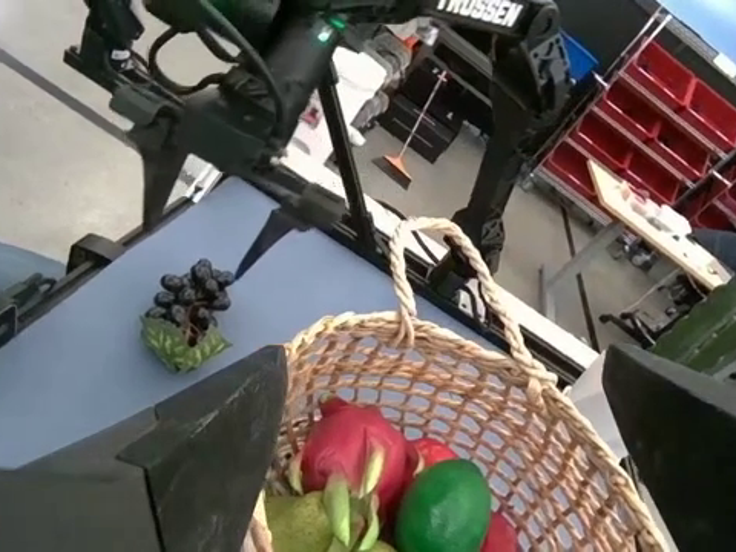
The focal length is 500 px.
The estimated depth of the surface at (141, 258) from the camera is 21.1 in.
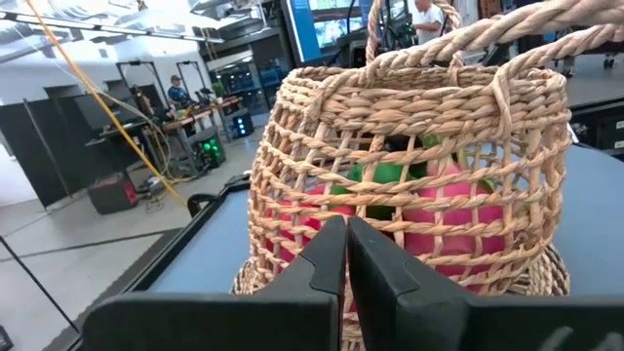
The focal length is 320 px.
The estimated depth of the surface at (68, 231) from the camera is 147.3 in.
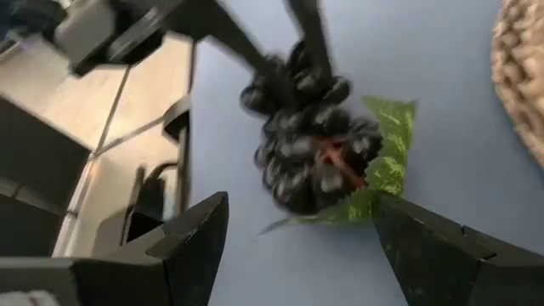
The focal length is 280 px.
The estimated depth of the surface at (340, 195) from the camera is 4.5 in.
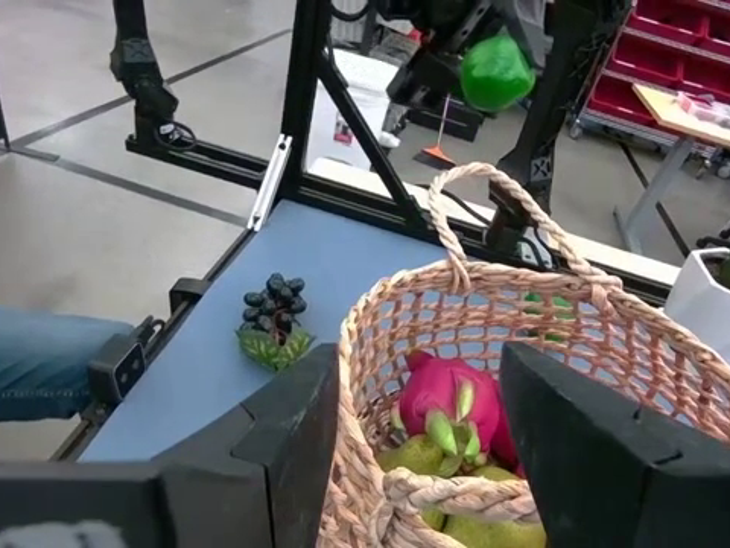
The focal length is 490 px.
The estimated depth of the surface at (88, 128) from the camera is 97.1 in.
